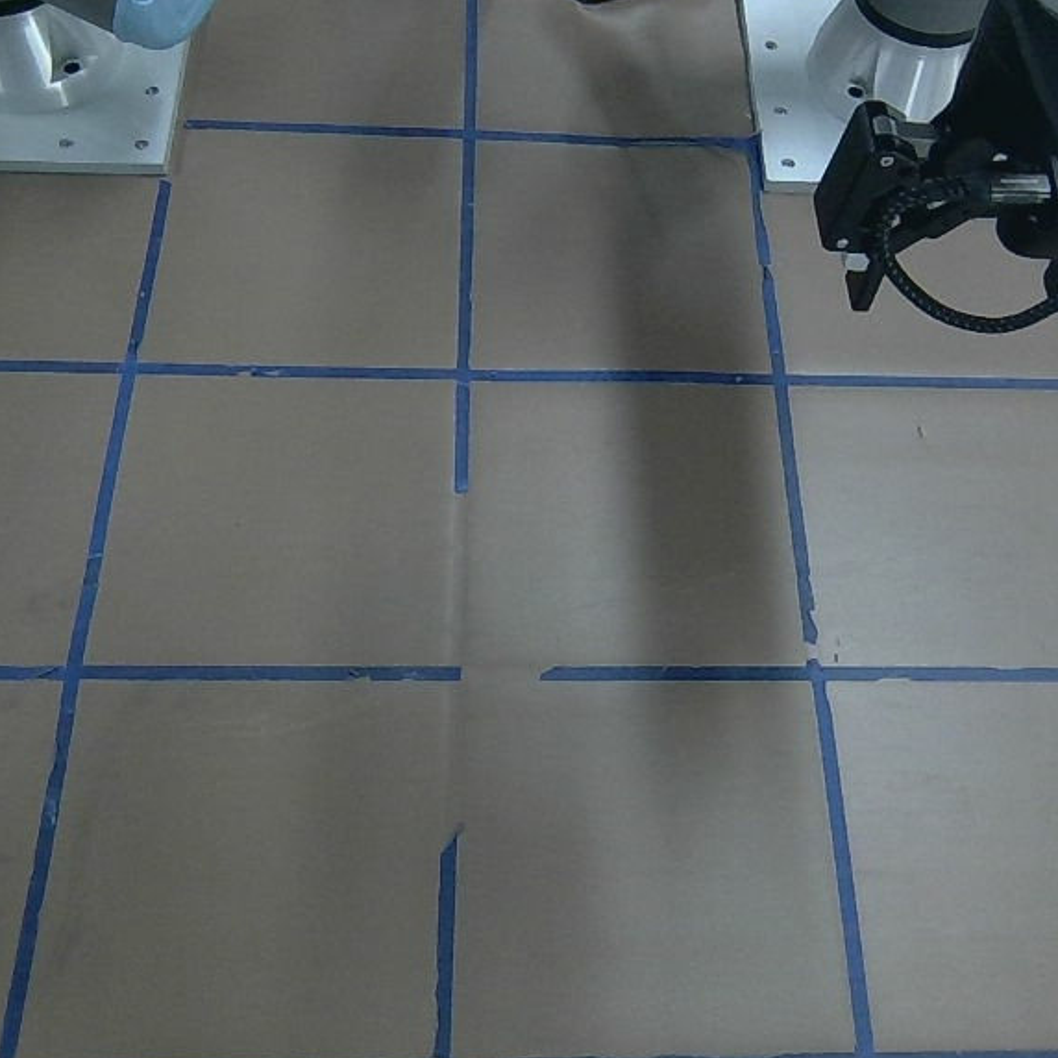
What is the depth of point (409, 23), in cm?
115.6
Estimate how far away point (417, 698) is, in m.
0.84
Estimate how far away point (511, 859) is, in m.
0.80
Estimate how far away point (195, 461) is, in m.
0.93
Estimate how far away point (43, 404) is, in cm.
94.2
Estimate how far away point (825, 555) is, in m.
0.91
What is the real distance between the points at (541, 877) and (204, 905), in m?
0.20
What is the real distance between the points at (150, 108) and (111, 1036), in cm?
72.5
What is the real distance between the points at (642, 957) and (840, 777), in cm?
17.3
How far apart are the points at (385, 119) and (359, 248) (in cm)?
13.9
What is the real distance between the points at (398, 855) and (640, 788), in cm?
15.7
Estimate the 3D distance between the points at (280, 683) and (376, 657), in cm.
6.4
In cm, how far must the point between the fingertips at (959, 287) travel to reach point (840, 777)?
37.4
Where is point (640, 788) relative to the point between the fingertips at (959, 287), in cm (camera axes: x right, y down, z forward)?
-12.9, 28.4, 24.1
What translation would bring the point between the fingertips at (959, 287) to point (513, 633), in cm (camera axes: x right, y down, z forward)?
-21.2, 19.0, 28.7
